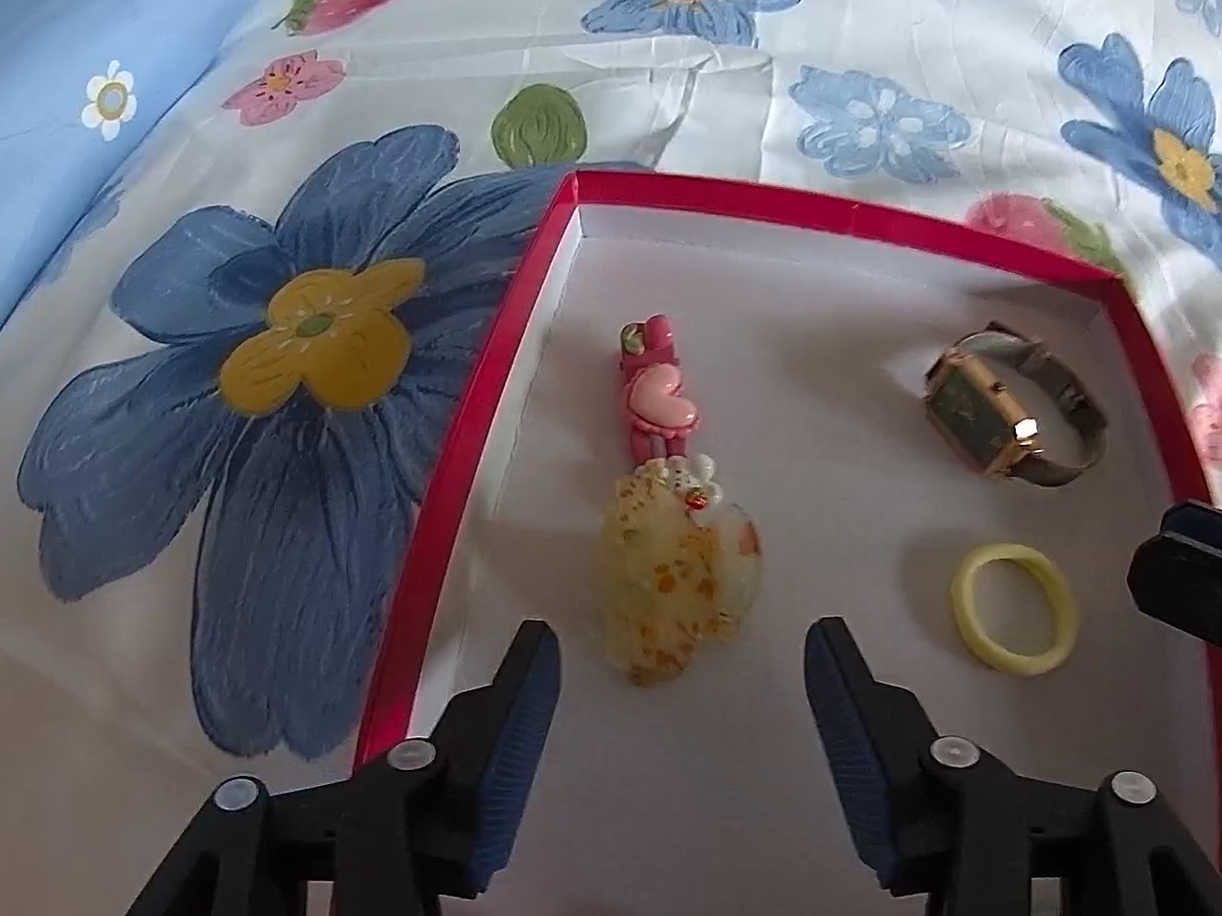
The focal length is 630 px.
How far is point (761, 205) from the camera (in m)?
0.198
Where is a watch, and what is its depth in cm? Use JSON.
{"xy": [973, 405], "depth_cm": 16.6}
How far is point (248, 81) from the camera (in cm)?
27.4
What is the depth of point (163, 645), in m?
0.137
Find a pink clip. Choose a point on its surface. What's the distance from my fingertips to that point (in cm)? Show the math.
Where the fingertips would meet: pixel (680, 638), depth ~ 13.1 cm
Pink clip: pixel (662, 418), depth ~ 16.2 cm
Forward = object depth - fingertip depth = 16.2 - 13.1 = 3.1 cm
Right of the fingertips ~ -0.5 cm
Down from the fingertips ~ -4.9 cm
Distance = sqrt(forward**2 + right**2 + down**2) = sqrt(3.1**2 + (-0.5)**2 + (-4.9)**2) = 5.8 cm
